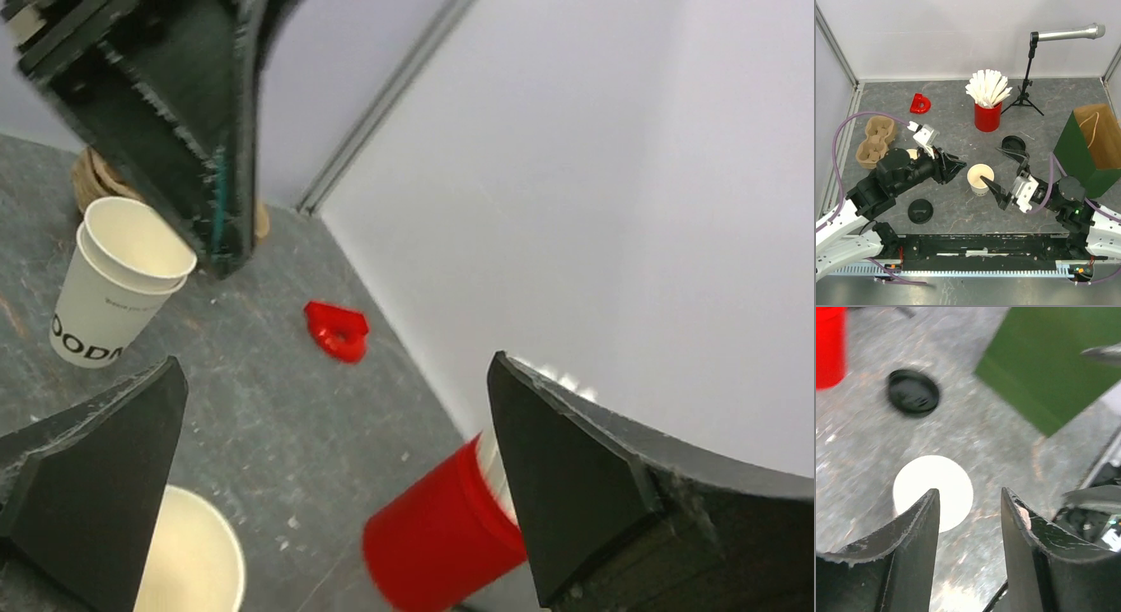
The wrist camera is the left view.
### The lettered cup at 123,280: still ahead of the fingertips after they advance 8.6 cm in the direction they face? Return a boolean.
true

### Is the target, the lettered cup at 123,280, left or right of where the fingers are?
left

